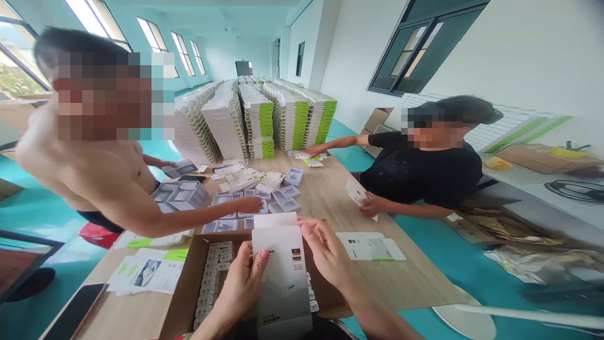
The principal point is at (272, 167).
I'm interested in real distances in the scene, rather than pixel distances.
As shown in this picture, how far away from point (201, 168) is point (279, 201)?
23.73 inches

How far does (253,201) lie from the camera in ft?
1.791

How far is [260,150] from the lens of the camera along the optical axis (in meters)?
1.056

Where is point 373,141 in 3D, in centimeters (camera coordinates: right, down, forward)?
(70.5, -24.4, 101.8)

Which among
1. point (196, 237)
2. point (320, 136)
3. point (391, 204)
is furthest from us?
point (320, 136)

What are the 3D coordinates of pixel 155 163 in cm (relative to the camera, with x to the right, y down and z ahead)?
(-59.9, -2.6, 75.4)

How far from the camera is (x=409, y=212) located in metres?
0.626

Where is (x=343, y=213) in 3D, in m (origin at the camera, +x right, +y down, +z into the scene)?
(0.339, 0.289, 0.696)

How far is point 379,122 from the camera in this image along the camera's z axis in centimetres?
201.8

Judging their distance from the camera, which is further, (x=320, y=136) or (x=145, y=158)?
(x=320, y=136)

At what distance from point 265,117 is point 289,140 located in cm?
30.2

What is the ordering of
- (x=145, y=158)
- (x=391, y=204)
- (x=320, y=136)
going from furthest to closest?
(x=320, y=136) > (x=145, y=158) > (x=391, y=204)

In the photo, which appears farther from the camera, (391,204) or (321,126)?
(321,126)

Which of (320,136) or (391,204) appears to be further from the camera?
(320,136)

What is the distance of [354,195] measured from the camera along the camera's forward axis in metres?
0.630

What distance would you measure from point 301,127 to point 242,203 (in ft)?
2.655

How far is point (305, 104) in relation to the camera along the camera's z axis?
922mm

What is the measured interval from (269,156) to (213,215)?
699mm

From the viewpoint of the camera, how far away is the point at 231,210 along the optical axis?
1.695ft

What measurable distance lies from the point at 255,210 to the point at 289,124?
2.549 feet

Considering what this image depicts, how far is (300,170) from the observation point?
34.66 inches

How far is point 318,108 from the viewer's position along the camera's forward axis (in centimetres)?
93.6

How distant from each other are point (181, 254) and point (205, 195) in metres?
0.341
